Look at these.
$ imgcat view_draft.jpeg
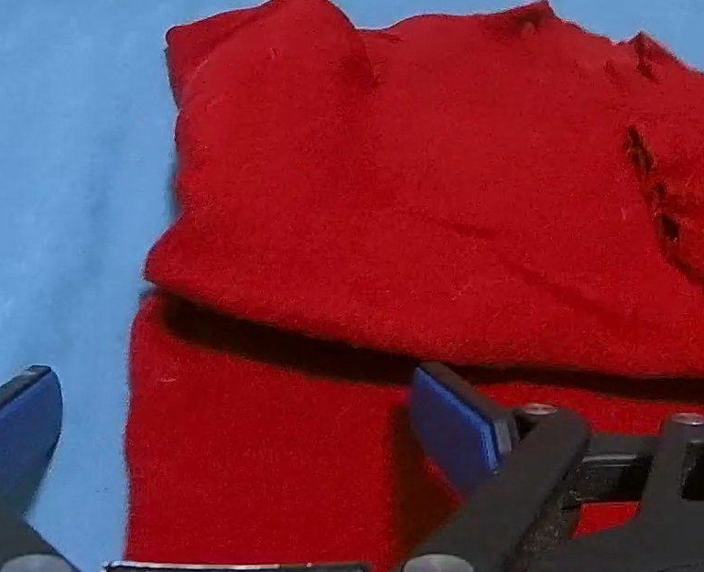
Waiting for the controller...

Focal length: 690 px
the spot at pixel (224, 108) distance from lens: 19.1 cm
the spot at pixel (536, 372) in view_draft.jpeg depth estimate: 17.7 cm
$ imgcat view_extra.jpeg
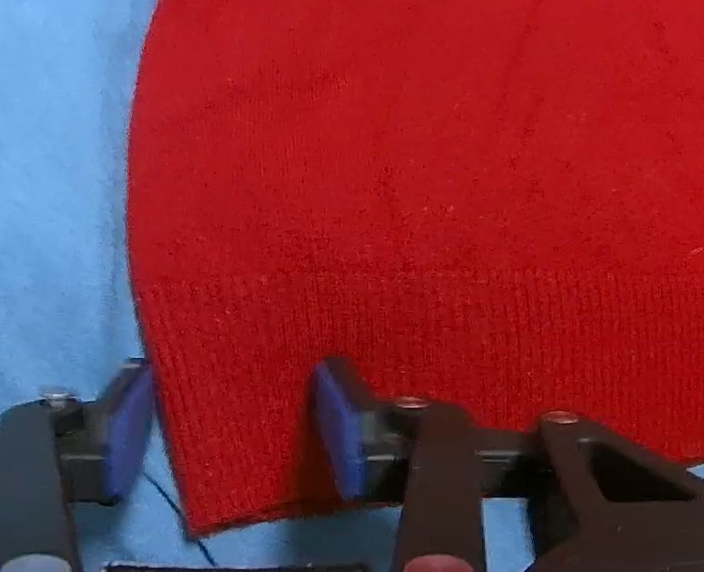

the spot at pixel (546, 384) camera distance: 16.3 cm
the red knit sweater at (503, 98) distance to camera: 20.3 cm
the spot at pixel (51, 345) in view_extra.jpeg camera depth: 13.8 cm
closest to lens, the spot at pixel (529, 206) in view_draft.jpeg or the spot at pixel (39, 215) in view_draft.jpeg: the spot at pixel (39, 215) in view_draft.jpeg
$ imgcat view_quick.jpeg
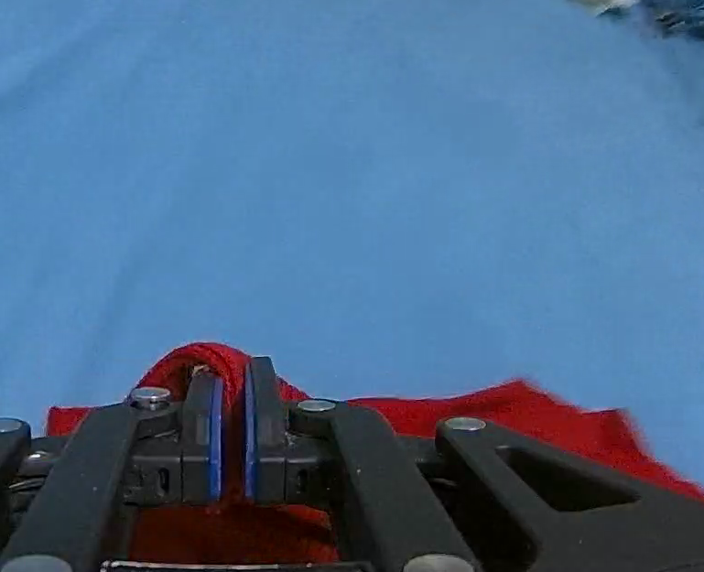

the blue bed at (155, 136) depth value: 33.9 cm
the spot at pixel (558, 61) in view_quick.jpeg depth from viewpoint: 71.0 cm
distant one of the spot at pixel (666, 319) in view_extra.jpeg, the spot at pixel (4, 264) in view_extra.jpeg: the spot at pixel (666, 319) in view_extra.jpeg
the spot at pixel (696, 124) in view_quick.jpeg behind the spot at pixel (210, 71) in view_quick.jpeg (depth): 39.6 cm
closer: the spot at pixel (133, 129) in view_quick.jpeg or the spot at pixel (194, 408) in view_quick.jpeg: the spot at pixel (194, 408) in view_quick.jpeg
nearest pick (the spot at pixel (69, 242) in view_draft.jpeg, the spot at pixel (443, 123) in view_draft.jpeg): the spot at pixel (69, 242) in view_draft.jpeg
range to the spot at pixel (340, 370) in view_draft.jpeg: 16.4 cm
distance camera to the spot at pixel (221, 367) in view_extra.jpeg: 14.5 cm
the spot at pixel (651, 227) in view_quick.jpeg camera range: 52.8 cm
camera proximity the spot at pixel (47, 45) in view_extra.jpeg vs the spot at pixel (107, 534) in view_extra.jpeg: the spot at pixel (107, 534) in view_extra.jpeg
